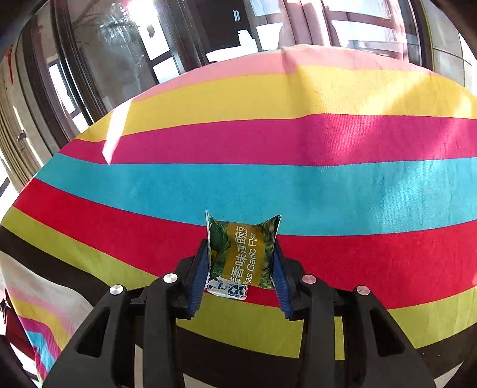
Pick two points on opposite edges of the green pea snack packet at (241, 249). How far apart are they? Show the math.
Actual span ≈ 3.8 cm
Edge pixels: (240, 284), (243, 223)
Span in pixels = √((243 − 240)² + (284 − 223)²) = 61 px
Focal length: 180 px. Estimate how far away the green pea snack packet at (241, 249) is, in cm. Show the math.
Distance = focal length × actual span ÷ span in pixels = 180 × 3.8 ÷ 61 = 11.2 cm
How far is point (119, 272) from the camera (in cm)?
18.7
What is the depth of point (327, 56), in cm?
12.1
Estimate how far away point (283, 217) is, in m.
0.17
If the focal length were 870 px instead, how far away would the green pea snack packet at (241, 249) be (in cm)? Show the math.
Distance = focal length × actual span ÷ span in pixels = 870 × 3.8 ÷ 61 = 54.2 cm
